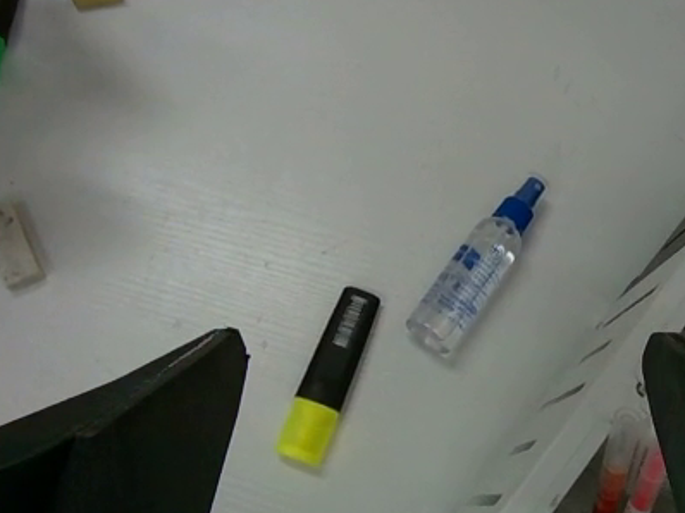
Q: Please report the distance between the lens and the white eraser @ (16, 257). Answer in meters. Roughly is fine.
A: 0.39 m
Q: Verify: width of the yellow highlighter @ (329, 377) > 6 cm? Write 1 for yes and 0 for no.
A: 0
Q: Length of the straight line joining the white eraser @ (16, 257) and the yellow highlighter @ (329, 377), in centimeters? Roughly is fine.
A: 20 cm
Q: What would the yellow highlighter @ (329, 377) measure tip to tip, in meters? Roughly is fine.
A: 0.10 m
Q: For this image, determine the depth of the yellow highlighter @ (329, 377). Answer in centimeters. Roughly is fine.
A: 39 cm
